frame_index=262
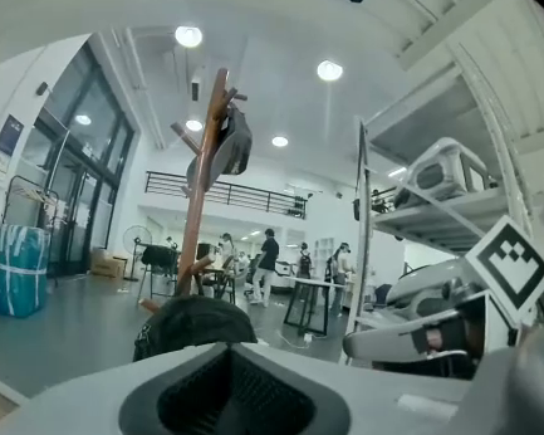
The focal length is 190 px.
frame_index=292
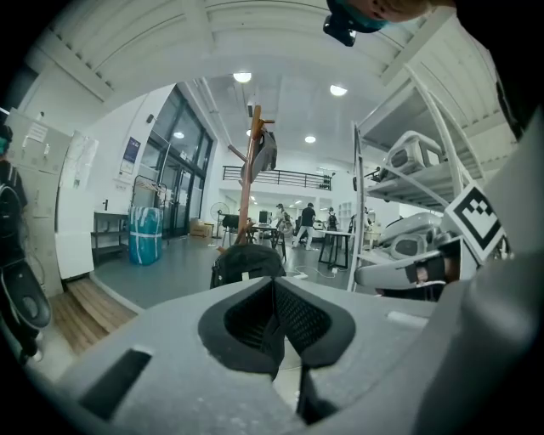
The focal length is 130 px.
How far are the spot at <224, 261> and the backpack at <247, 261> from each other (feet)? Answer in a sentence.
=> The actual distance between the spot at <224, 261> and the backpack at <247, 261> is close to 0.3ft.
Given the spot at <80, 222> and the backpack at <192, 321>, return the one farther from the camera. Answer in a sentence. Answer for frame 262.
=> Out of the spot at <80, 222> and the backpack at <192, 321>, the one further from the camera is the spot at <80, 222>.
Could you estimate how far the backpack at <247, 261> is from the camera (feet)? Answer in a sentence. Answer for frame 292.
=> In camera coordinates, the backpack at <247, 261> has a depth of 1.3ft.
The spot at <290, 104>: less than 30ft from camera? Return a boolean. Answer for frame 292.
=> true
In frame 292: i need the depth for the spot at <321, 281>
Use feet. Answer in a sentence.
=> The estimated depth of the spot at <321, 281> from the camera is 5.9ft.
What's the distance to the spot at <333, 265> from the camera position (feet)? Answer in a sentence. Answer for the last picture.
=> The distance between the lens and the spot at <333, 265> is 7.8ft.
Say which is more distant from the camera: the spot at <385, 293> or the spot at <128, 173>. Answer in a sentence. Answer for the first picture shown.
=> Looking at the spot at <385, 293> and the spot at <128, 173>, the one further back is the spot at <128, 173>.
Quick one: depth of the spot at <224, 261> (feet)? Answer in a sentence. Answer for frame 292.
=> The spot at <224, 261> lies at roughly 1.1ft from the camera.
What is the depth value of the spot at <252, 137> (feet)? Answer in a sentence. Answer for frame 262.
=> The spot at <252, 137> lies at roughly 1.6ft from the camera.
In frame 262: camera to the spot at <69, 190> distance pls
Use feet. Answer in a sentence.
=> The photo places the spot at <69, 190> at a depth of 7.8ft.
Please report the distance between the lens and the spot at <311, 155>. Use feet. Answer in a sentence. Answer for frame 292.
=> The scene depth at the spot at <311, 155> is 20.6ft.
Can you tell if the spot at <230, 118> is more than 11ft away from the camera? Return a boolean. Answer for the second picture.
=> true
